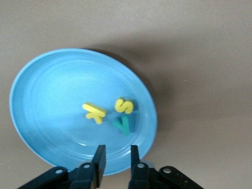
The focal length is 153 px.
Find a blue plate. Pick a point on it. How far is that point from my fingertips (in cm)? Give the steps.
Where the fingertips would meet: at (117, 154), depth ≈ 16.4 cm
Blue plate: at (51, 86), depth ≈ 20.4 cm
Forward = object depth − fingertip depth = 20.4 − 16.4 = 4.0 cm
Right of the fingertips ≈ -9.2 cm
Down from the fingertips ≈ -7.5 cm
Total distance = √(forward² + right² + down²) = √(4.0² + (-9.2)² + (-7.5)²) = 12.5 cm
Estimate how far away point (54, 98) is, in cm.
21.1
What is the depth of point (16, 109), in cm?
20.5
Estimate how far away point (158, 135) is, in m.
0.235
